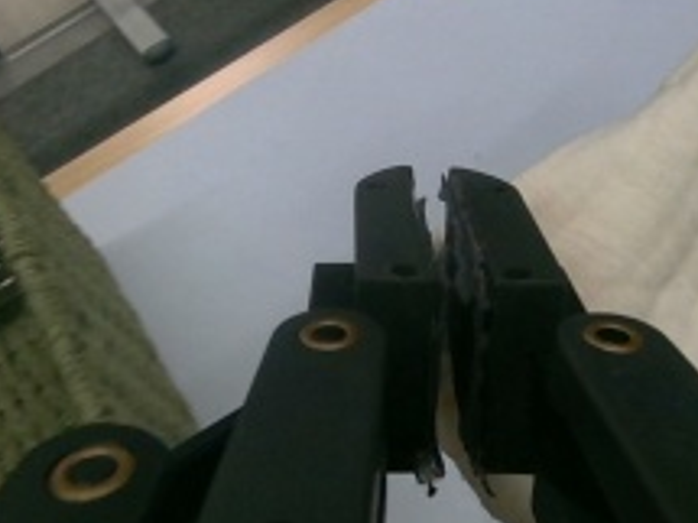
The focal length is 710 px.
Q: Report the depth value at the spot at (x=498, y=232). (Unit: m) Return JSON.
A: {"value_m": 0.094}
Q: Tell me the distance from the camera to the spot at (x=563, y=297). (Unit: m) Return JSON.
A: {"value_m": 0.081}
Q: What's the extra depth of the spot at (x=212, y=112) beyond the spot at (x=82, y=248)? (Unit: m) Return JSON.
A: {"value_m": 0.084}
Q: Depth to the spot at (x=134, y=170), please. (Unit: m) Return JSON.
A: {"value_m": 0.369}
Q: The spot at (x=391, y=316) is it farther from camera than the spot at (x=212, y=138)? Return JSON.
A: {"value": false}
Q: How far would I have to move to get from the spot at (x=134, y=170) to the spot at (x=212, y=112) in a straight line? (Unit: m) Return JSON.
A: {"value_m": 0.052}
